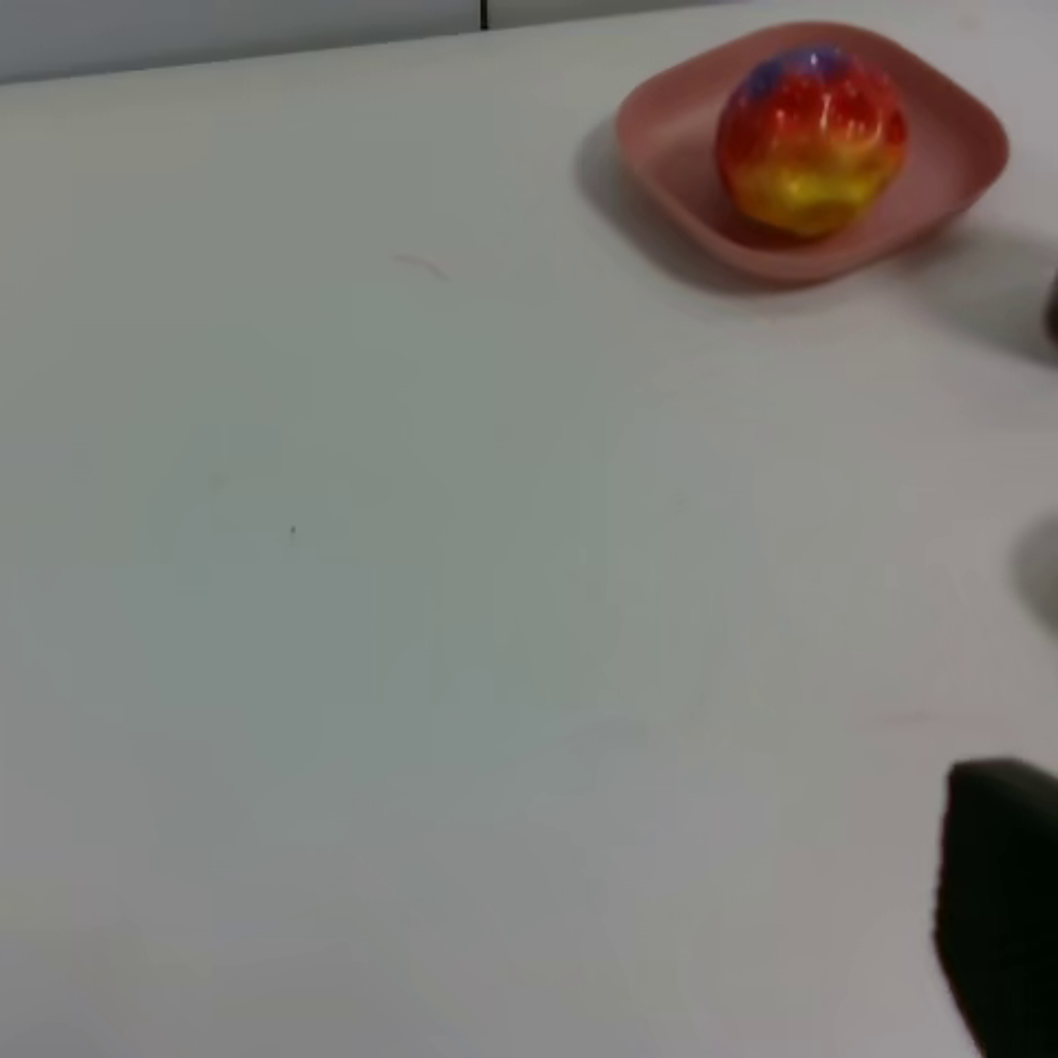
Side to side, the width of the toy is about 6.7 cm.
